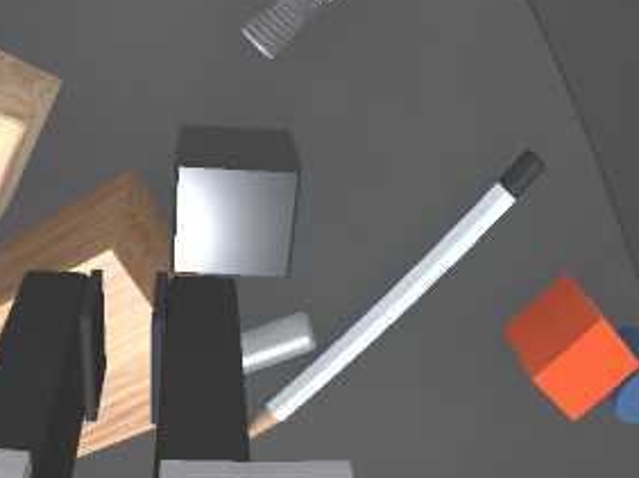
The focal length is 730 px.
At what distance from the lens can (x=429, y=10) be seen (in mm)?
199

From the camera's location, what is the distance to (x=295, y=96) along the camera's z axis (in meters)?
0.20

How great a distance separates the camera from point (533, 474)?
29.0 cm

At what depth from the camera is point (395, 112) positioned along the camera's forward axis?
211 millimetres

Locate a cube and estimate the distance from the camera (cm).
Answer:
(87, 241), 17.5 cm

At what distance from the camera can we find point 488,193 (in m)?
0.22

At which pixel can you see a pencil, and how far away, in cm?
[406,288], 23.0 cm
